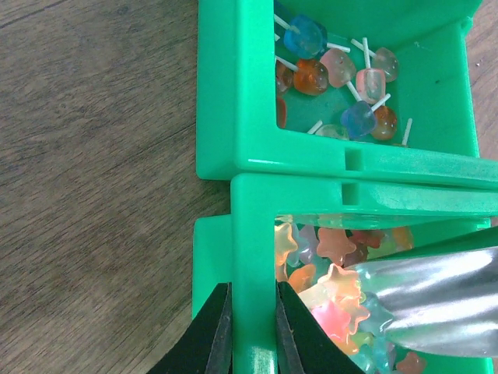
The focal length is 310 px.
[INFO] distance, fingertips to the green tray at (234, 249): 1 inch
